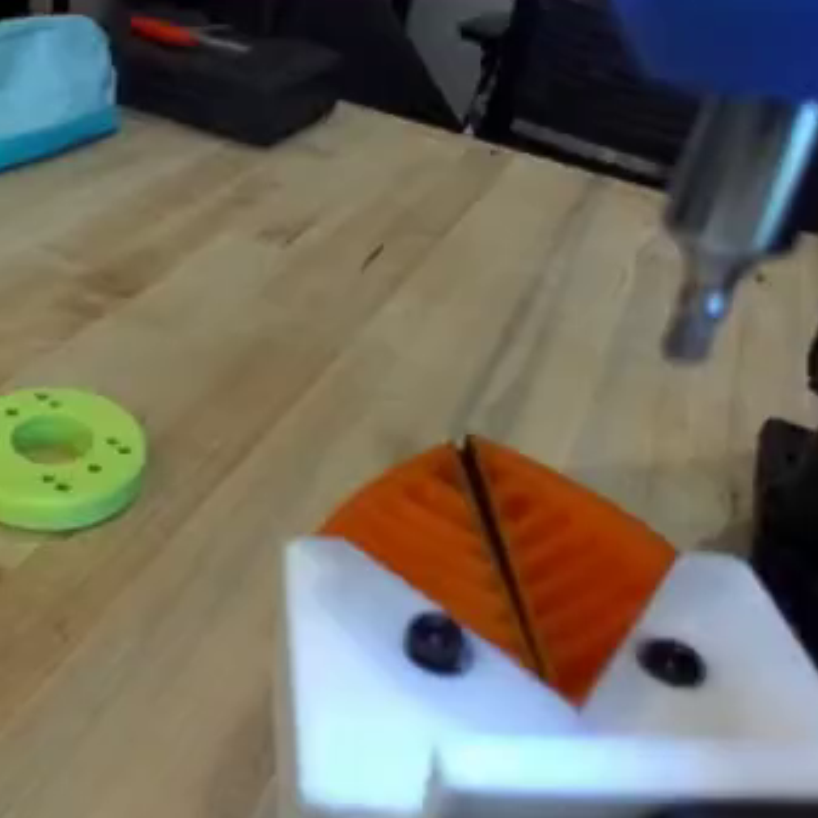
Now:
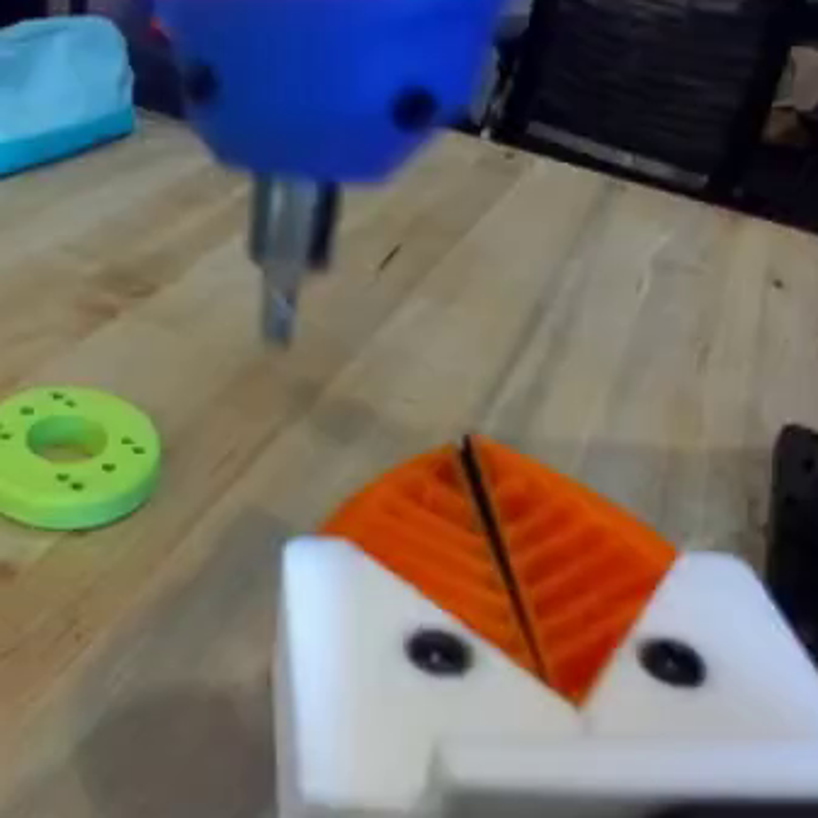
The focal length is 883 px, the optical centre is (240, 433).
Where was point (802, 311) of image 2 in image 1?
[783, 306]
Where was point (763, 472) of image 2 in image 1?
[746, 466]
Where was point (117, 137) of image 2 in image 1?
[100, 136]
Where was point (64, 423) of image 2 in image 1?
[49, 424]
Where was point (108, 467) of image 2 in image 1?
[93, 467]
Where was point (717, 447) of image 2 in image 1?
[701, 442]
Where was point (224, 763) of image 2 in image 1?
[213, 763]
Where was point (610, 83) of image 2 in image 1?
[592, 80]
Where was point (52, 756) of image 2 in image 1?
[40, 759]
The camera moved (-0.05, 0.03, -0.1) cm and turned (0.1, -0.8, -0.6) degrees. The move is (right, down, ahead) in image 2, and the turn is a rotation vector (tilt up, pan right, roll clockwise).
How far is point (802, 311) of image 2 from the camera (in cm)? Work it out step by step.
In image 1: (783, 306)
Lens distortion: small
With the camera's turn undone = (783, 306) rotated by (-0.1, 0.8, 0.6) degrees = (801, 312)
Shift in x = 801 - 802 = -1 px, too small to triangulate
Depth ≈ 67.8 cm
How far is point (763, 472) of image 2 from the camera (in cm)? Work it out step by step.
In image 1: (746, 466)
Lens distortion: small
With the camera's turn undone = (746, 466) rotated by (-0.1, 0.8, 0.6) degrees = (762, 473)
Shift in x = 762 - 763 = -1 px, too small to triangulate
Depth ≈ 50.2 cm
